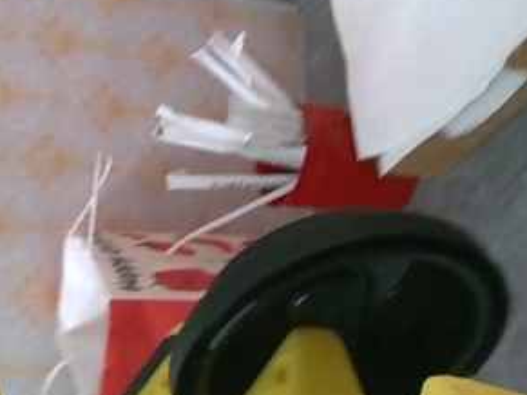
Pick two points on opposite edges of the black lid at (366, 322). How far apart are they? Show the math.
Actual span ≈ 8.3 cm
Endpoints: (178, 336), (505, 313)
Apparent span = √((505 − 178)² + (336 − 313)²) = 328 px
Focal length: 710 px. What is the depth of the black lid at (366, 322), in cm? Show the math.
Distance from the camera = focal length × actual span ÷ apparent span = 710 × 8.3 ÷ 328 = 18.0 cm
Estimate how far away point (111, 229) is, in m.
0.776
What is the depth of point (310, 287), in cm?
16.9
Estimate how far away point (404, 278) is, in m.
0.173
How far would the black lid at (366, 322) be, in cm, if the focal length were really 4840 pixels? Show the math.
Distance from the camera = focal length × actual span ÷ apparent span = 4840 × 8.3 ÷ 328 = 122.5 cm
